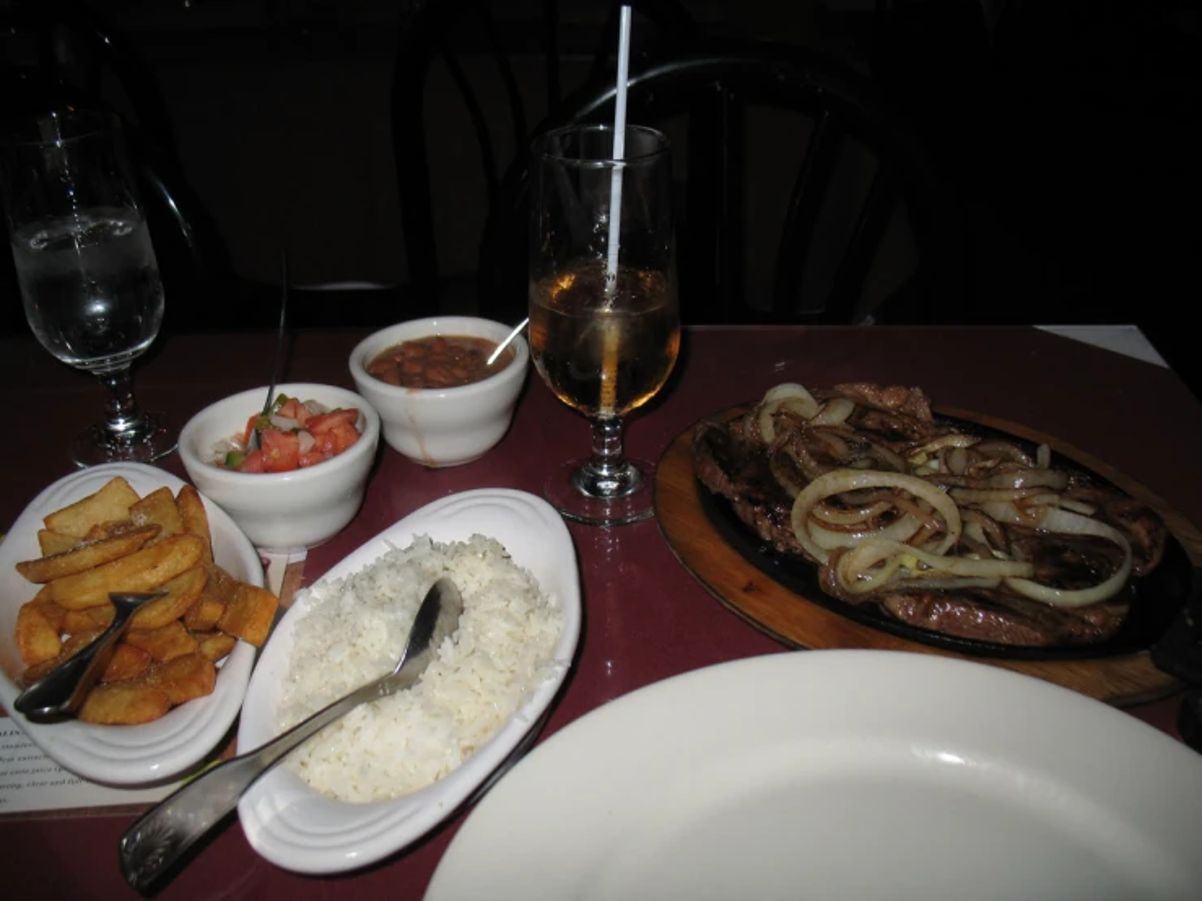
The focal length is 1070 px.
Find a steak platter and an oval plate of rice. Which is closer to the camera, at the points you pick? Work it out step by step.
Steak platter: pixel (932, 514), depth: about 53.4 cm
Oval plate of rice: pixel (426, 719), depth: about 42.2 cm
Compare the depths: 42.2 < 53.4
Answer: oval plate of rice
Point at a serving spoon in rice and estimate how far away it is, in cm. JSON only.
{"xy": [244, 770], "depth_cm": 38.4}
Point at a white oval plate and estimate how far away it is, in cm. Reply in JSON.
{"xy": [417, 813], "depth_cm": 37.7}
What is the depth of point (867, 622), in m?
0.477
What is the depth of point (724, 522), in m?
0.545
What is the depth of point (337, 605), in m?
0.475
